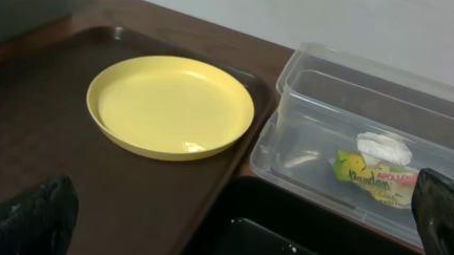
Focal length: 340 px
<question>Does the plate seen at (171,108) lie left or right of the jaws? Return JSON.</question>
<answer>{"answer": "left"}</answer>
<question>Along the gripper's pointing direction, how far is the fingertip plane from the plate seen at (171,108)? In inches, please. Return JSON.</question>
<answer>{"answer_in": 10.8}</answer>
